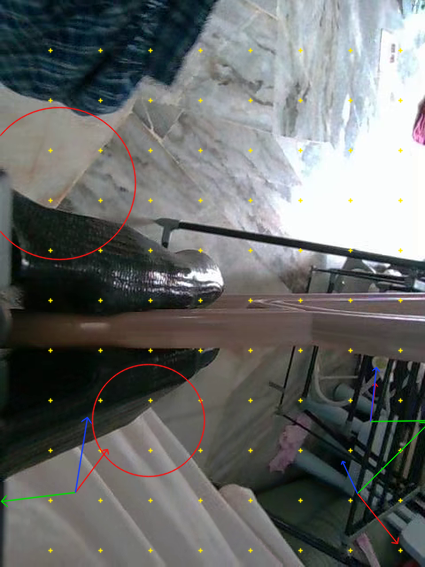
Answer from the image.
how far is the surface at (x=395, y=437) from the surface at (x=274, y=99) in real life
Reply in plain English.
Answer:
As the crow flies, the surface at (x=274, y=99) to the surface at (x=395, y=437) is 998 millimetres.
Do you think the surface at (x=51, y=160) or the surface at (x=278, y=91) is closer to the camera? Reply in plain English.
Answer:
In the depth comparison of the surface at (x=51, y=160) and the surface at (x=278, y=91), the closer one is the surface at (x=51, y=160).
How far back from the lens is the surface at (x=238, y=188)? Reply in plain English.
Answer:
The camera sees the surface at (x=238, y=188) at a depth of 1017 millimetres.
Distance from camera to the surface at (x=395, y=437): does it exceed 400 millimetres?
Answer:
yes
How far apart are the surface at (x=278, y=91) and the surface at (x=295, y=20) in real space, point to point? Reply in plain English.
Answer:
The distance of the surface at (x=278, y=91) from the surface at (x=295, y=20) is about 206 millimetres.
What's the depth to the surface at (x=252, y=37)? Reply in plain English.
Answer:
The surface at (x=252, y=37) lies at roughly 955 millimetres from the camera.
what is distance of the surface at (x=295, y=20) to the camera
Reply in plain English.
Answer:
The surface at (x=295, y=20) sits 1040 millimetres from the camera.
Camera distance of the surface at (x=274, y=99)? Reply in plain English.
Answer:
From the viewpoint of this photo, the surface at (x=274, y=99) is 1045 millimetres away.
